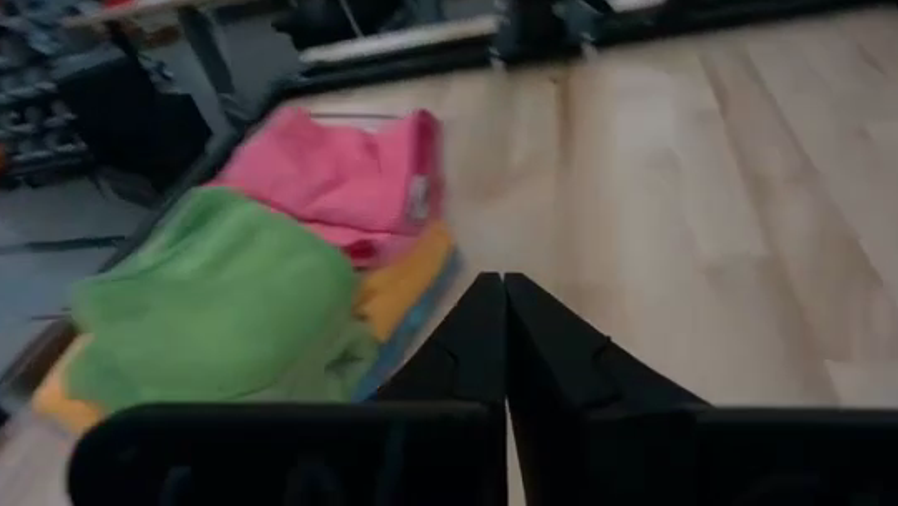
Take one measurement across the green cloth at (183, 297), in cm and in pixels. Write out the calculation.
True size ≈ 13.6 cm
Endpoints: (73, 302), (354, 290)
Size in pixels = √((354 − 73)² + (302 − 290)²) = 281 px
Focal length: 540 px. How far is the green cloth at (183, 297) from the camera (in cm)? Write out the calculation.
Depth = focal length × true size ÷ size in pixels = 540 × 13.6 ÷ 281 = 26.1 cm
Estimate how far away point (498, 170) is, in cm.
46.7
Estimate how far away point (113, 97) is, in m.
2.340
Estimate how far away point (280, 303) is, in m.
0.269
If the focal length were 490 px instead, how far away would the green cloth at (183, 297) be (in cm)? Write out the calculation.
Depth = focal length × true size ÷ size in pixels = 490 × 13.6 ÷ 281 = 23.7 cm
